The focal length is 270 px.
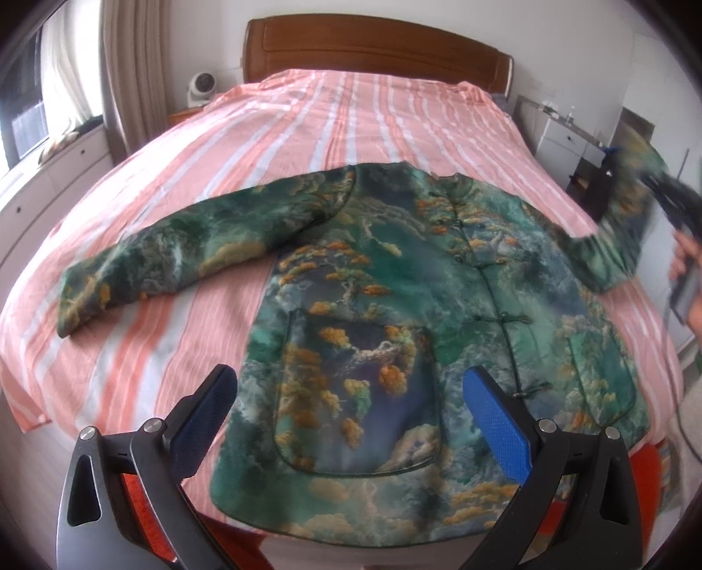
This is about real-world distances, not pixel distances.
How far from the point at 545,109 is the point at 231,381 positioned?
2.322m

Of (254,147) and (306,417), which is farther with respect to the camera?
(254,147)

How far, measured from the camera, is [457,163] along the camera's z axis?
2.227 ft

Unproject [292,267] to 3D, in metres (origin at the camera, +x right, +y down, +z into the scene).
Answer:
(-0.062, -0.026, 0.296)

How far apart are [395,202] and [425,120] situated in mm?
875

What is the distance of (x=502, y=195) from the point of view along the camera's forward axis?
1.611 ft

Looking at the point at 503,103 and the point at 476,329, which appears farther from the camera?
the point at 503,103

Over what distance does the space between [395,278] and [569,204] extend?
0.769m

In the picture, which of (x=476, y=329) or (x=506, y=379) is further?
(x=476, y=329)

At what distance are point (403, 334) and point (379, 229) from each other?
17.1cm

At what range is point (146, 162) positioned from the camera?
56.3 cm

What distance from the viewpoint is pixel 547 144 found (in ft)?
3.999

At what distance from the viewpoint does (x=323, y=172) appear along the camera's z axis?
1.518 ft

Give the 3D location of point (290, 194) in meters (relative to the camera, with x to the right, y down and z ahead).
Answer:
(-0.090, -0.152, 0.402)

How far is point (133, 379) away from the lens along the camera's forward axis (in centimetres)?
20.7

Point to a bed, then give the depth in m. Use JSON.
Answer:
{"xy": [333, 132], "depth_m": 0.726}

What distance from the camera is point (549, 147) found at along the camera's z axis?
1.228m

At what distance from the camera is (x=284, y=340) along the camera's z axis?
231 millimetres
